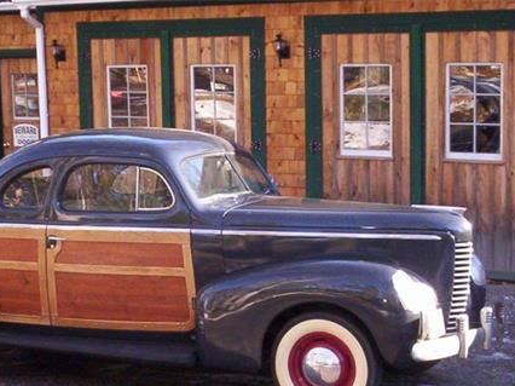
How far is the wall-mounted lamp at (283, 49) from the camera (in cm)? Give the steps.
Opposite edges: (277, 33), (286, 60)
Real size ≈ 30.2 cm
Size in pixels = √((286 − 277)² + (60 − 33)²) = 28 px
Focal length ≈ 1290 px
Depth = focal length × real size ÷ size in pixels = 1290 × 30.2 ÷ 28 = 1391.4 cm
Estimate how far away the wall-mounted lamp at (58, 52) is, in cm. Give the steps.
Opposite edges: (53, 39), (56, 66)
Real size ≈ 33.8 cm
Size in pixels = √((56 − 53)² + (66 − 39)²) = 27 px
Depth = focal length × real size ÷ size in pixels = 1290 × 33.8 ÷ 27 = 1614.9 cm
